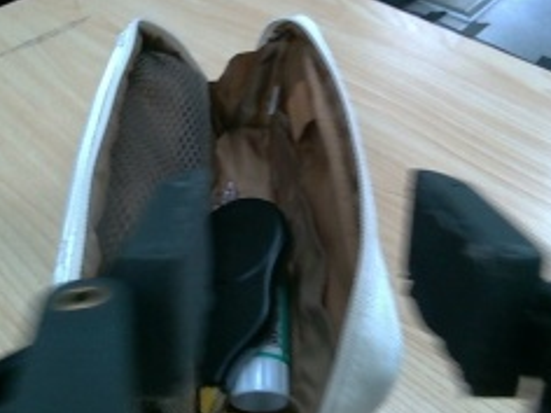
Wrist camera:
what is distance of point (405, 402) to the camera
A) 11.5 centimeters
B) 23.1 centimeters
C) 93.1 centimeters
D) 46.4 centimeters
B
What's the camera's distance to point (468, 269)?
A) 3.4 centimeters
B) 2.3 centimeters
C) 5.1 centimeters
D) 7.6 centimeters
D
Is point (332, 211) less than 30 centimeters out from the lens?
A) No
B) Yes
B
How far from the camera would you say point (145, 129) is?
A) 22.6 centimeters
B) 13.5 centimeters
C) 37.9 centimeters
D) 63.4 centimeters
A
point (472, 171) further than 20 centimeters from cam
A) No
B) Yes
B
